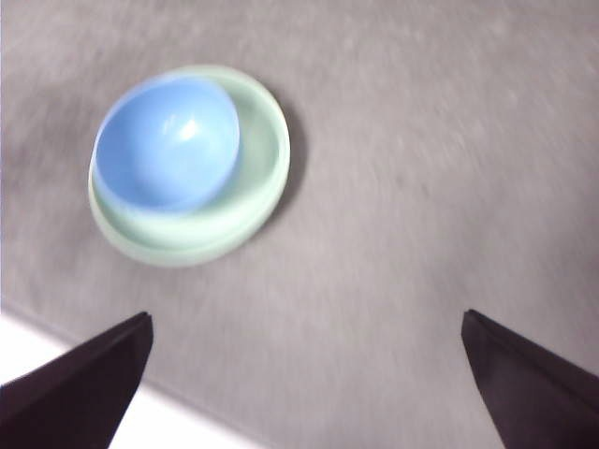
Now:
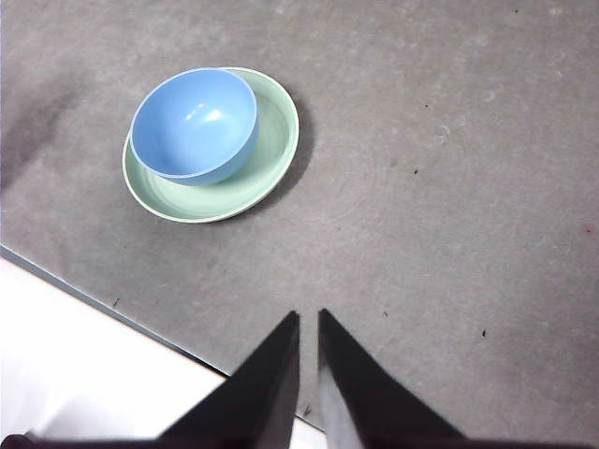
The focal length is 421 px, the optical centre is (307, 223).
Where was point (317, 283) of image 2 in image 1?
[319, 328]
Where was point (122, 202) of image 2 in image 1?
[92, 231]
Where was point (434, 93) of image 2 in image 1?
[445, 93]
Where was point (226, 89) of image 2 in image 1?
[203, 98]
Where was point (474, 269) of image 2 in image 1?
[495, 309]
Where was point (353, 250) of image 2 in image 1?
[358, 287]
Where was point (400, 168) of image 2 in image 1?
[407, 187]
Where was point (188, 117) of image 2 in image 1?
[161, 133]
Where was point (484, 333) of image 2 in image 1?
hidden
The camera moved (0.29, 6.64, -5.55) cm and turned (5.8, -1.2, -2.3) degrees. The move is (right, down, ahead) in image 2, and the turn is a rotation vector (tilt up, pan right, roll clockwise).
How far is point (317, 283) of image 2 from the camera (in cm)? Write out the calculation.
Same point in image 1: (319, 328)
Lens distortion: small
Without the rotation = (319, 328) rotated by (-5.8, 1.2, 2.3) degrees = (323, 375)
Shift in y = 375 - 283 = 92 px
Pixels from centre = 375 - 223 = 152 px
Depth = (focal length * move down - pixels from centre * move ahead) / shift = (421 * 6.64 - 152 * (-5.55)) / 92 = (2795.44 - (-843.6)) / 92 = 3639.04 / 92 = 39.6 cm
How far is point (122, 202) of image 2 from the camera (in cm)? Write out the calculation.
Same point in image 1: (92, 231)
Lens distortion: small
Without the rotation = (92, 231) rotated by (-5.8, 1.2, 2.3) degrees = (101, 265)
Shift in y = 265 - 202 = 63 px
Pixels from centre = 265 - 223 = 42 px
Depth = (focal length * move down - pixels from centre * move ahead) / shift = (421 * 6.64 - 42 * (-5.55)) / 63 = (2795.44 - (-233.1)) / 63 = 3028.54 / 63 = 48.1 cm
